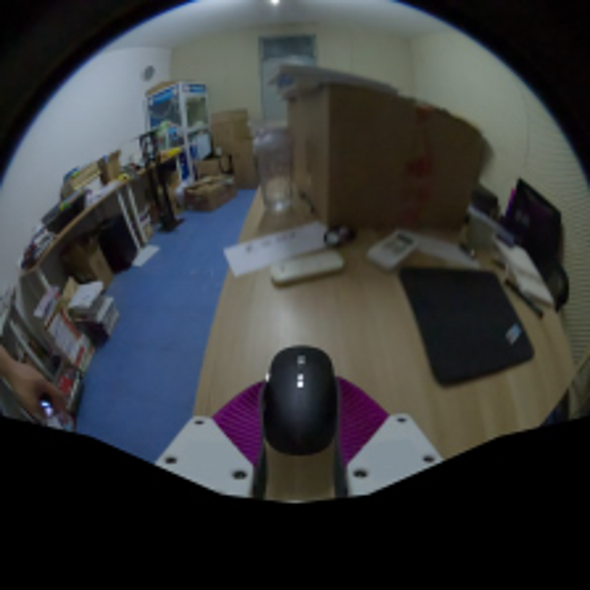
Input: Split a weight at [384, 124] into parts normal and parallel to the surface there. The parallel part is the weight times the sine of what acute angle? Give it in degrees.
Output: Roughly 90 degrees.
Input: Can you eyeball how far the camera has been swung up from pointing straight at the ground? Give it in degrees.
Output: Roughly 46 degrees.
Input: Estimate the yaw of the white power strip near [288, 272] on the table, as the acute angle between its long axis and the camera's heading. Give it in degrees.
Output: Roughly 71 degrees.
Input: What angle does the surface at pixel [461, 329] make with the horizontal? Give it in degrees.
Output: Roughly 1 degree.
